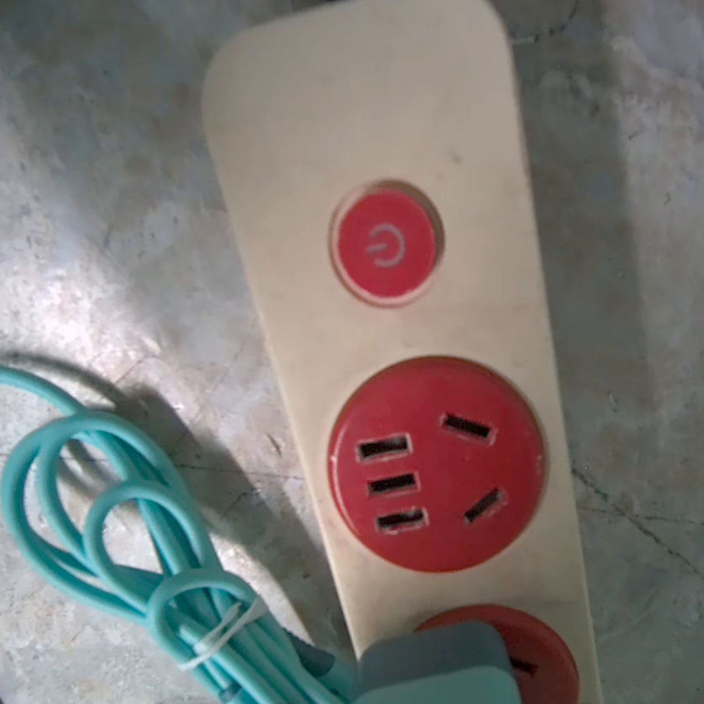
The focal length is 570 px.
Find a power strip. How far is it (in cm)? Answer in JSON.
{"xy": [362, 100], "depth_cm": 8.3}
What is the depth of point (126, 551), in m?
0.139
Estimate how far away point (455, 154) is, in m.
0.085
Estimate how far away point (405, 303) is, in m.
0.090
